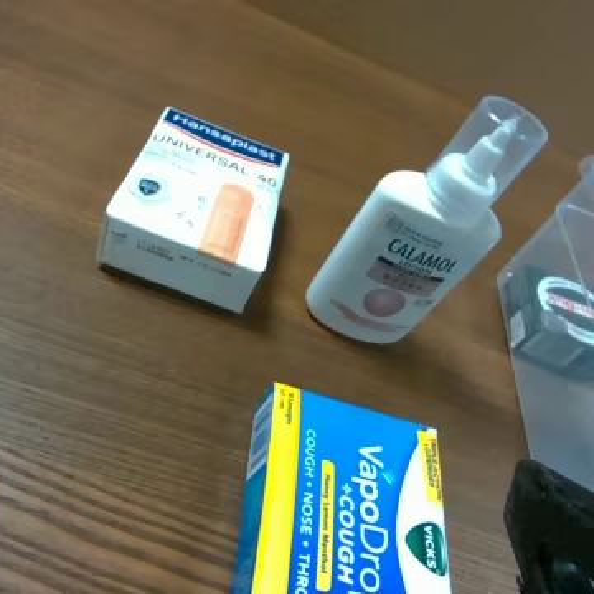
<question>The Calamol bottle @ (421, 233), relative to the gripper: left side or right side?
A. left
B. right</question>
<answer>B</answer>
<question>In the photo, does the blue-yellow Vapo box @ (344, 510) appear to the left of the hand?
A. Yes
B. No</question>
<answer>B</answer>
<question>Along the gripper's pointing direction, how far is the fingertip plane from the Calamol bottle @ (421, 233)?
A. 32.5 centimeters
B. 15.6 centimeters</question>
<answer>B</answer>
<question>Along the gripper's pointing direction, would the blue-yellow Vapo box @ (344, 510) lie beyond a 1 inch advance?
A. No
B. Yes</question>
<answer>B</answer>
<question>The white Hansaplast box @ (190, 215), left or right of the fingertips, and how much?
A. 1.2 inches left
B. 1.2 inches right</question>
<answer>A</answer>
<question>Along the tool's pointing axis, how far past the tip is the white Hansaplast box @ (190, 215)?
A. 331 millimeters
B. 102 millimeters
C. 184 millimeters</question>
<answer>C</answer>
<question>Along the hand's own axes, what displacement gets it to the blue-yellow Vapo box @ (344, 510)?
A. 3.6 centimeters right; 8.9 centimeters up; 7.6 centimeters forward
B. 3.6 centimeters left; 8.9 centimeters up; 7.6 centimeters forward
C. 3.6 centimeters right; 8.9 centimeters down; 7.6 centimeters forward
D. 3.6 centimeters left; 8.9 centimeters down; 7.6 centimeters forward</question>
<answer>C</answer>
